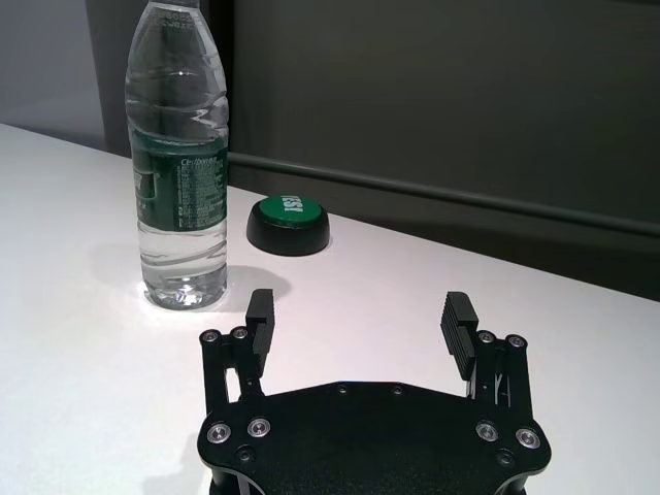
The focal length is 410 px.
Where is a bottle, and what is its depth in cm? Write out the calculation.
Location: (177, 110)
Opposite edges: (132, 157), (226, 151)
Size in the image = sqrt((226 - 132)**2 + (157 - 151)**2) = 94 px
True size ~ 5.5 cm
Depth = focal length * true size / size in the image = 410 * 5.5 / 94 = 24.0 cm
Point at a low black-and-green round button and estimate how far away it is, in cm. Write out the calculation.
Location: (287, 226)
Opposite edges: (248, 225), (328, 225)
Size in the image = 328 - 248 = 80 px
True size ~ 8.1 cm
Depth = focal length * true size / size in the image = 410 * 8.1 / 80 = 41.5 cm
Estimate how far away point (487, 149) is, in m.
0.88
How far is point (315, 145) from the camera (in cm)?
95.1
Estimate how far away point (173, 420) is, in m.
0.22
